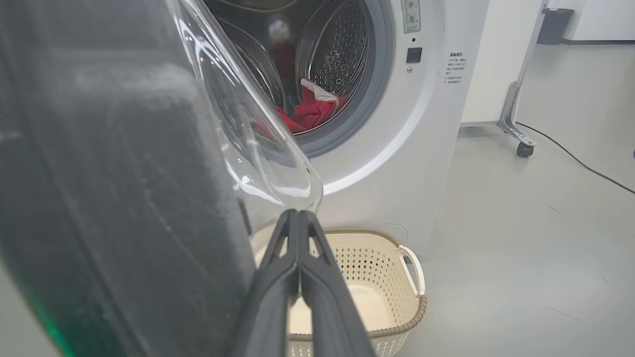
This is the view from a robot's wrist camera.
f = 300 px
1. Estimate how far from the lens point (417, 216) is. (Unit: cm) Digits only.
60.7
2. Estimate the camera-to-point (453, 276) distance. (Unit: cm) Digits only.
70.2
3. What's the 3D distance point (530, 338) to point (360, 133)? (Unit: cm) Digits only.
55.0
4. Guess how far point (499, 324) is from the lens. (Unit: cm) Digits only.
62.0
